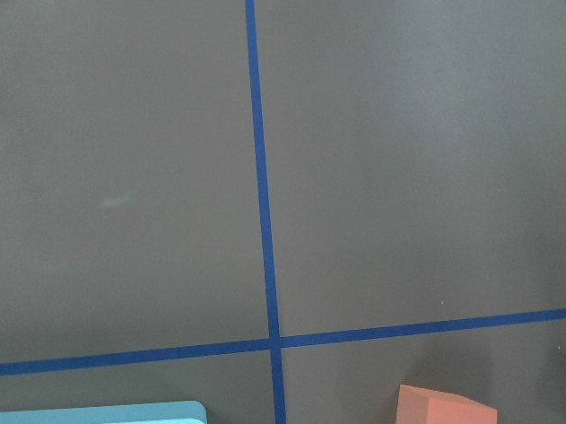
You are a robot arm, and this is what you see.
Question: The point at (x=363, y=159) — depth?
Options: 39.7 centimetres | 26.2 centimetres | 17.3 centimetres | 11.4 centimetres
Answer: 39.7 centimetres

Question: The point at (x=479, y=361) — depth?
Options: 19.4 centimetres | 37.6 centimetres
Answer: 37.6 centimetres

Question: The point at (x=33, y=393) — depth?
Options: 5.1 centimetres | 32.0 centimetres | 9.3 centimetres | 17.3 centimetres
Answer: 32.0 centimetres

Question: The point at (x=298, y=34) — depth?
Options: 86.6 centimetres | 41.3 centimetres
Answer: 41.3 centimetres

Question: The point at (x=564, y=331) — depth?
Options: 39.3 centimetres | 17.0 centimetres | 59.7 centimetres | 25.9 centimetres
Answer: 39.3 centimetres

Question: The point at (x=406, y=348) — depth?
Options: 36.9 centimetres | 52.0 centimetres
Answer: 36.9 centimetres

